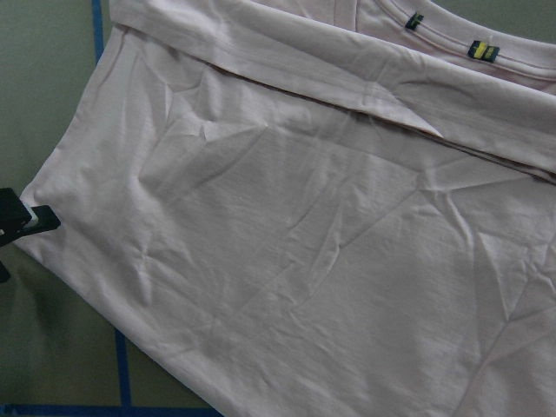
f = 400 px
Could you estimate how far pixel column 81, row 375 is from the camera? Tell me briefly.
Looks like 13.6 inches.
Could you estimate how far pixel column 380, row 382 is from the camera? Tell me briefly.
Looks like 11.0 inches.
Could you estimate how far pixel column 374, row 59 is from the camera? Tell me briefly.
Looks like 11.3 inches.
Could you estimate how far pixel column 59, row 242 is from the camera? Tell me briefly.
Looks like 14.0 inches.
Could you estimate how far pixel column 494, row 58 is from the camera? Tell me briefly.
Looks like 10.5 inches.
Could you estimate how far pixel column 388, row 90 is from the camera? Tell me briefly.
Looks like 11.2 inches.
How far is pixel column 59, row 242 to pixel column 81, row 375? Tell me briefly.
4.6 inches or so.
